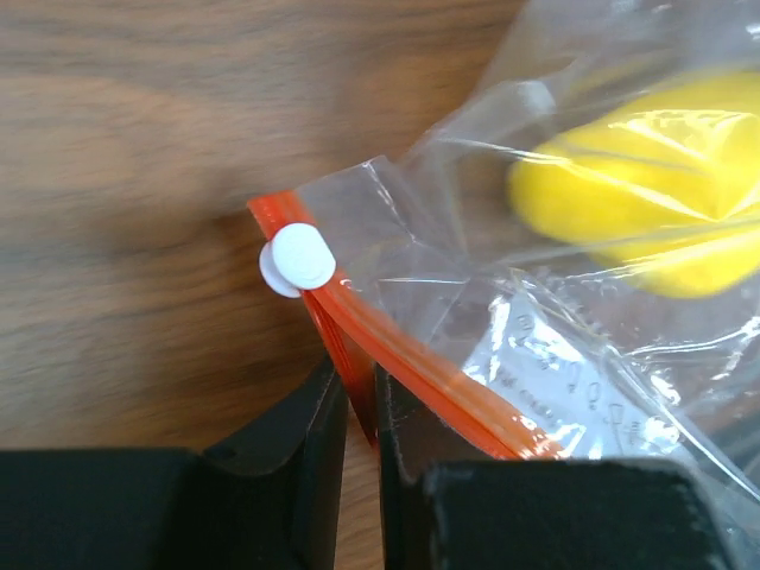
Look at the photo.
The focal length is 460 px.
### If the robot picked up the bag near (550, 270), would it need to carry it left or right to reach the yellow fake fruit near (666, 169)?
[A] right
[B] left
[A]

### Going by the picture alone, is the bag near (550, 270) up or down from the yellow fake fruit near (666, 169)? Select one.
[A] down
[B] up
[A]

